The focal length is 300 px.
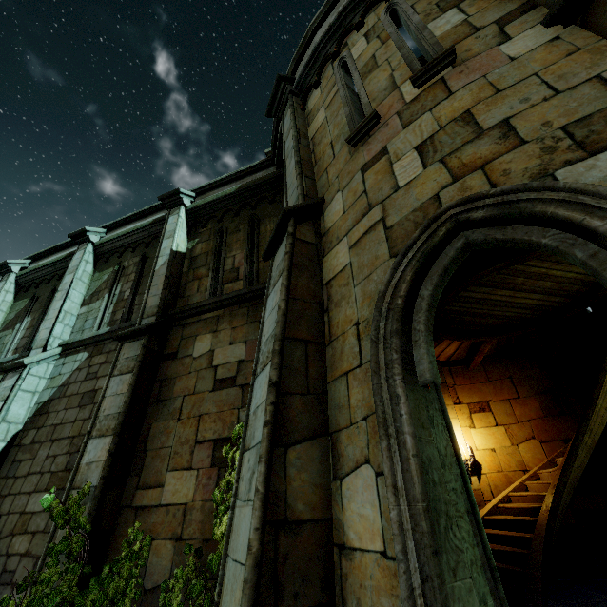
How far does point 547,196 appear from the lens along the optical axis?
210cm

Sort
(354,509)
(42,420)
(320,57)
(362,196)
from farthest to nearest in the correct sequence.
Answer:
(42,420) > (320,57) > (362,196) > (354,509)

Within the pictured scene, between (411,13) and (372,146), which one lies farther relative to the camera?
(411,13)

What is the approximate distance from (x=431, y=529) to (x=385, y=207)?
2810 millimetres

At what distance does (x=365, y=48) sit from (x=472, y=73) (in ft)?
8.43

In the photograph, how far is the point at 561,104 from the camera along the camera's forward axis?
2.49m

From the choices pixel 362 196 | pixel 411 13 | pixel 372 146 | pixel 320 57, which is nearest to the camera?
pixel 362 196

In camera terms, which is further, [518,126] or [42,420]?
[42,420]

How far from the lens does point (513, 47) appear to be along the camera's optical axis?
3.19m

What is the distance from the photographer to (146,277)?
8.42 metres

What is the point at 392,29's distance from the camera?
4633 mm

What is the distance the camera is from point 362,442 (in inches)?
97.9

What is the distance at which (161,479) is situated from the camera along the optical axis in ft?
16.3

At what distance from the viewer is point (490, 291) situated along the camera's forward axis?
6.37 meters

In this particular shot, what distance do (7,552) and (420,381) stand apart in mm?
7519

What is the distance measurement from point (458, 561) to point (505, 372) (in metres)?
9.67

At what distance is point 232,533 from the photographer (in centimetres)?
272

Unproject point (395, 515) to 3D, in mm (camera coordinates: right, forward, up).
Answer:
(580, 1929, -1340)

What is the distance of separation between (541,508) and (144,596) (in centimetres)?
722

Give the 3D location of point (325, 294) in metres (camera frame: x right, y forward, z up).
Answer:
(0.28, 3.79, 0.11)

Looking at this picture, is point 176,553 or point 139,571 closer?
point 139,571

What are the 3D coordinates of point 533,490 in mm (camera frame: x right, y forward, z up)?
(5736, 7615, -4671)

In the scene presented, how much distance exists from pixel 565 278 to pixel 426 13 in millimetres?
5351
